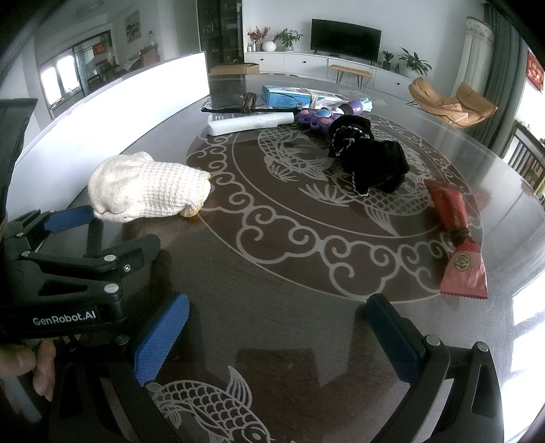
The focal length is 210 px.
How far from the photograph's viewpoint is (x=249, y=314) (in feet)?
0.381

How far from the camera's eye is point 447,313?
0.349 ft

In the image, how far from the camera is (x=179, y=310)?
0.098 m

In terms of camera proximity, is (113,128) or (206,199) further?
(113,128)

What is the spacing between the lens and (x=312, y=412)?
0.265 feet

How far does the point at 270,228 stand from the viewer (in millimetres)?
152

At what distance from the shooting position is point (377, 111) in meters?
0.316

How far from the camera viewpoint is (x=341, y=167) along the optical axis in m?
0.197

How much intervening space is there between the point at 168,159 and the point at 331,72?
2.636m

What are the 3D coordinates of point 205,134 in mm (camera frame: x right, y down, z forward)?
(-90, -131, 245)

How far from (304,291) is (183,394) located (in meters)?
0.097

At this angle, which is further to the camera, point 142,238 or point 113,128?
point 113,128

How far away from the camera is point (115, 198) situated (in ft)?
0.386

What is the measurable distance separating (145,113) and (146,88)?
0.139ft

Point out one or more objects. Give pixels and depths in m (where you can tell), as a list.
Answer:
- red packet (456,238)
- white remote (250,122): 0.233 m
- dark patterned bench (272,245): 0.144 m
- black pouch (368,157): 0.164 m

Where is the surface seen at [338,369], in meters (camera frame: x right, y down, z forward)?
(0.035, 0.075, 0.095)

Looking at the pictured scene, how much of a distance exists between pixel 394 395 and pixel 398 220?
0.439 ft

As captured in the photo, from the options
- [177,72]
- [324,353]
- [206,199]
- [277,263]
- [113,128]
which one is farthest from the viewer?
[177,72]
